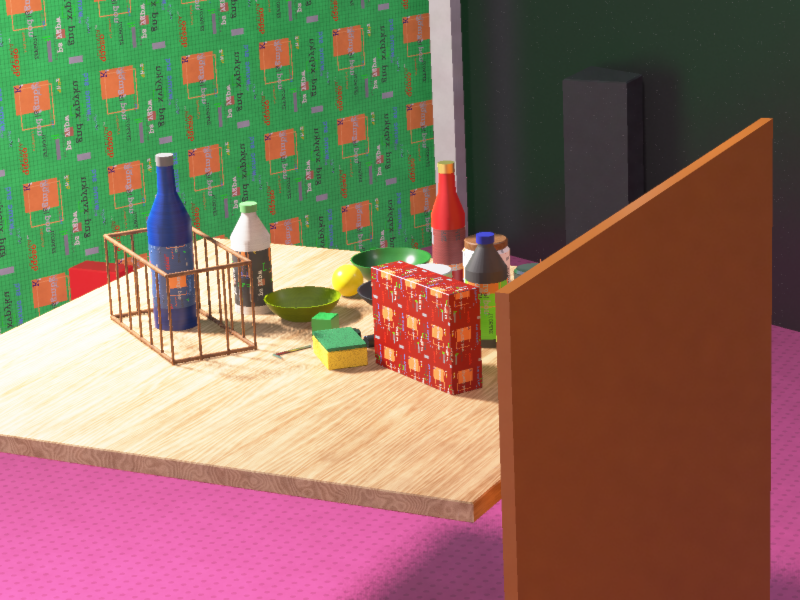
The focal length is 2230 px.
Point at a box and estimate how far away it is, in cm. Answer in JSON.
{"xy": [427, 327], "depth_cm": 345.4}
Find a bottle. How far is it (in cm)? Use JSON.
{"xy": [258, 250], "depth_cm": 386.3}
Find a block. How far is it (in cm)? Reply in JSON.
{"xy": [325, 321], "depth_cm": 373.1}
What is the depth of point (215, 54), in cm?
664.6
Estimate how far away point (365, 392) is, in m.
3.466
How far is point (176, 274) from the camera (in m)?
3.600
